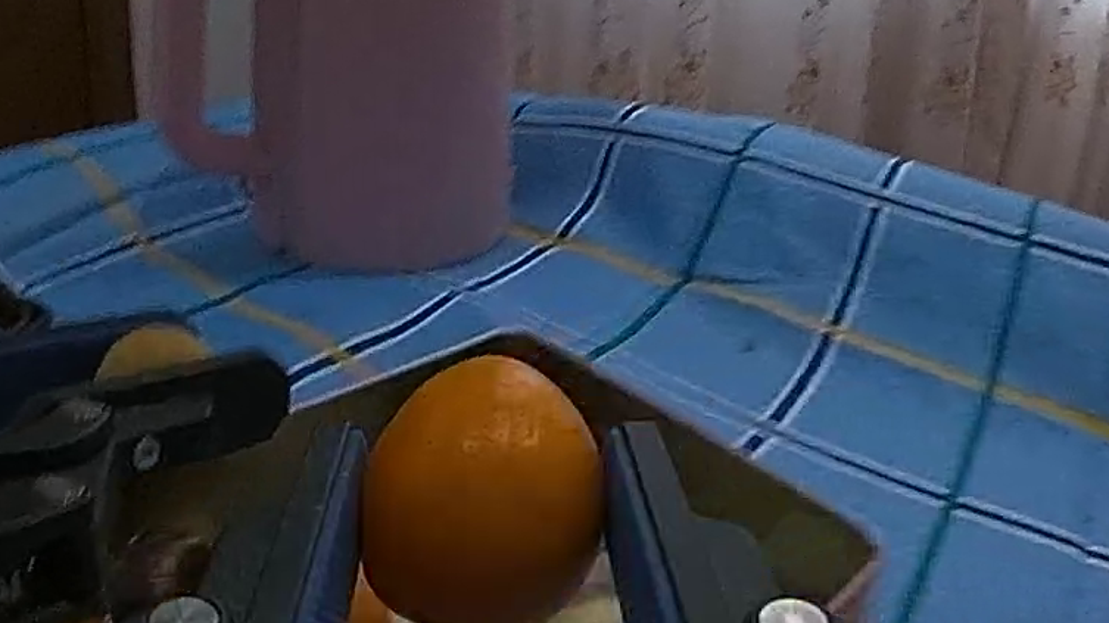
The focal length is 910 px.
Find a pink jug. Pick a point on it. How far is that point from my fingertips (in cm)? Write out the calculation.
Where the fingertips would meet: pixel (484, 463), depth ≈ 12.9 cm
Pink jug: pixel (373, 161), depth ≈ 42.7 cm
Ahead = object depth − fingertip depth = 42.7 − 12.9 = 29.8 cm
Right of the fingertips ≈ -5.0 cm
Down from the fingertips ≈ -6.2 cm
Total distance = √(ahead² + right² + down²) = √(29.8² + (-5.0)² + (-6.2)²) = 30.8 cm
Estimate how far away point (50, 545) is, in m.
0.094
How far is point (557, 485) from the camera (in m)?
0.111
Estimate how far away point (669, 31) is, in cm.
116.5
